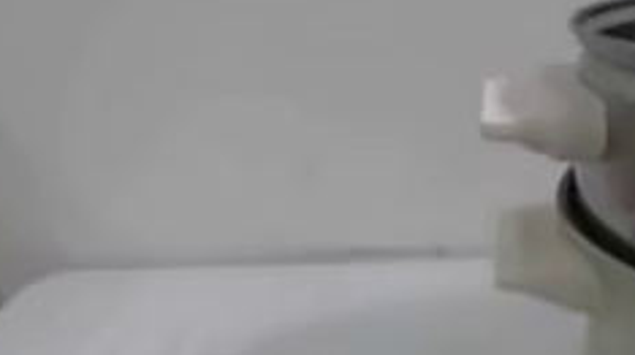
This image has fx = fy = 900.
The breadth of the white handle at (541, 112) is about 4.5cm.
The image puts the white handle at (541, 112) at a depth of 32.2cm.
